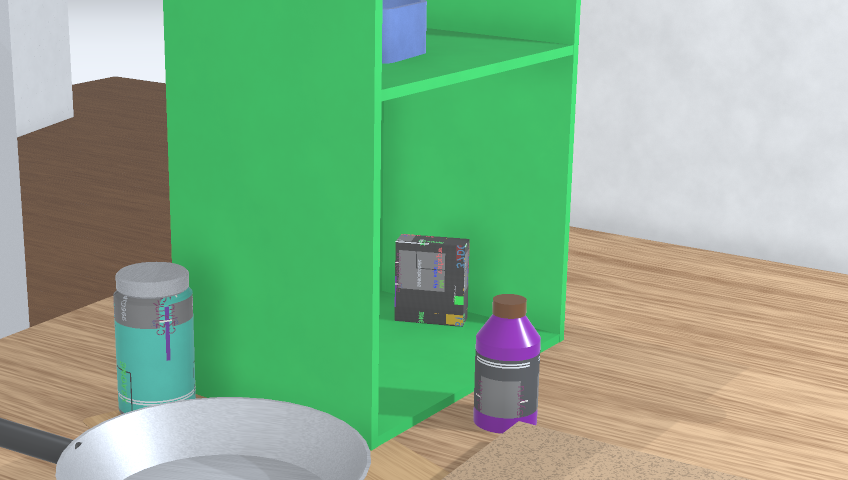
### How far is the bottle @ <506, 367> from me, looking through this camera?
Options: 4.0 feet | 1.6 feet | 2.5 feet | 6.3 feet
4.0 feet

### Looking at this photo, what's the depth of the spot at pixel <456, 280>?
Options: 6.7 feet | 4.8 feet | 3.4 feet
4.8 feet

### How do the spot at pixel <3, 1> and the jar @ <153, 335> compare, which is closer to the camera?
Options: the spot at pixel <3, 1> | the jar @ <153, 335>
the jar @ <153, 335>

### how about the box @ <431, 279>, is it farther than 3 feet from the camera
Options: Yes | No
Yes

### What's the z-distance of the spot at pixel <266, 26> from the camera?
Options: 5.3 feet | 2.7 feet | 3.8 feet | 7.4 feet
3.8 feet

